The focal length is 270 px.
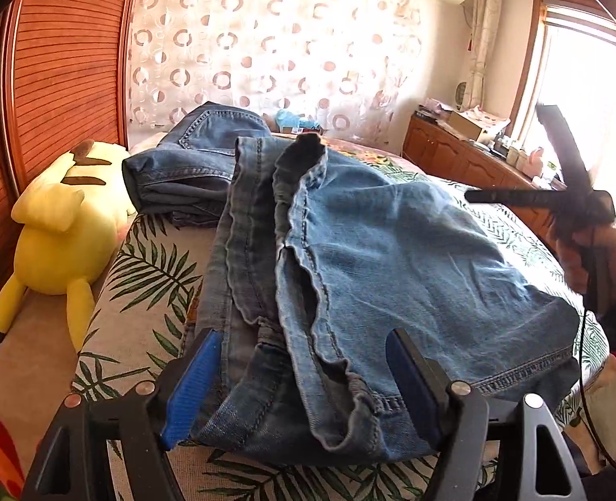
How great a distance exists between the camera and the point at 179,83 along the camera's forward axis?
1.47 meters

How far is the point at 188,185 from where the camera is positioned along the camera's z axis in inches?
8.28

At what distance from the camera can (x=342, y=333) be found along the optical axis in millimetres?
109

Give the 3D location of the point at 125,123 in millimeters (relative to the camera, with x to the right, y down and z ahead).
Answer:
(-752, -542, 874)

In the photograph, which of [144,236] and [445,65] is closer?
[144,236]

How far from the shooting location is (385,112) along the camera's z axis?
1.89 m

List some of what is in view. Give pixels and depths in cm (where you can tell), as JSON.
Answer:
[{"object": "wooden headboard", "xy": [42, 76]}, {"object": "yellow plush toy", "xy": [65, 228]}, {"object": "wooden cabinet", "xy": [466, 161], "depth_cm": 150.5}]

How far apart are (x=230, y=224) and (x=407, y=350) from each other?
0.12 metres

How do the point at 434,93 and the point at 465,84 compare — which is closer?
the point at 465,84

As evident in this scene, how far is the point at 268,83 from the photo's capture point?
5.373ft

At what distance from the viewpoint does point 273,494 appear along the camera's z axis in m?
0.09

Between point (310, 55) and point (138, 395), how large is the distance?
2046mm

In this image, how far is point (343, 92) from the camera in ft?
5.81

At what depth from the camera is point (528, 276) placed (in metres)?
0.29

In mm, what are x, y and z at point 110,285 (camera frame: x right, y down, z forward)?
(-146, 23, 164)

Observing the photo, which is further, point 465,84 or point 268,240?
point 465,84

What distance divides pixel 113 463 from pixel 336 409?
115 millimetres

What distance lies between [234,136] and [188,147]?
0.212ft
